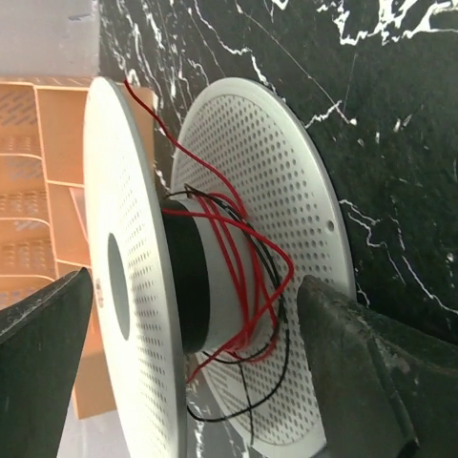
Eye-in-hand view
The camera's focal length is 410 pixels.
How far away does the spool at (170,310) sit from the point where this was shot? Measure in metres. 0.116 m
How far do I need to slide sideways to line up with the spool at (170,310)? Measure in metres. 0.005 m to the left
